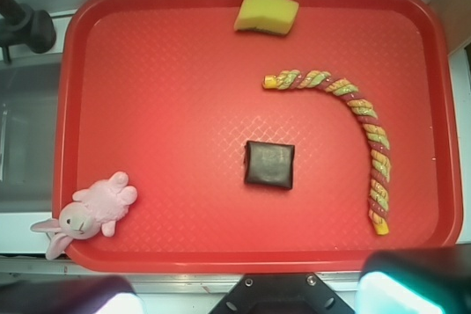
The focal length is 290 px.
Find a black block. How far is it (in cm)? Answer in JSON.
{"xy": [269, 165], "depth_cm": 27.0}
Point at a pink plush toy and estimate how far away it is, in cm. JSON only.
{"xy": [89, 212], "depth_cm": 25.8}
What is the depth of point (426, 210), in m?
0.294
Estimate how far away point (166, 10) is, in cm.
30.4
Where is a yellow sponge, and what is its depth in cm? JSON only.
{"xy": [268, 10], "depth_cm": 28.9}
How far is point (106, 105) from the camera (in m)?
0.294
